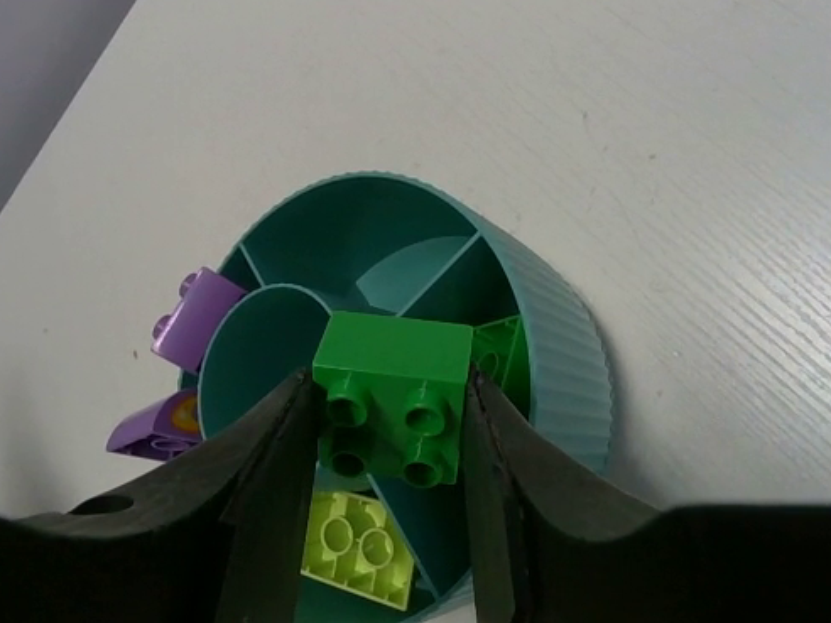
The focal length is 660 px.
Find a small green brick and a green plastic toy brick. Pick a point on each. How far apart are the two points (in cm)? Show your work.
Small green brick: pixel (500, 353), depth: about 20.5 cm
Green plastic toy brick: pixel (355, 547), depth: about 22.5 cm
Difference in the image plane: about 8.2 cm
Depth difference = 22.5 - 20.5 = 2.0 cm
Total distance = sqrt(difference in the image plane^2 + depth difference^2) = sqrt(8.2^2 + 2.0^2) = 8.4 cm
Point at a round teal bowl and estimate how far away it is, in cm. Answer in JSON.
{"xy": [362, 242], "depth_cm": 27.6}
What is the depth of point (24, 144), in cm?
59.2
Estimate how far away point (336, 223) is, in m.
0.257
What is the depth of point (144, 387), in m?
0.421
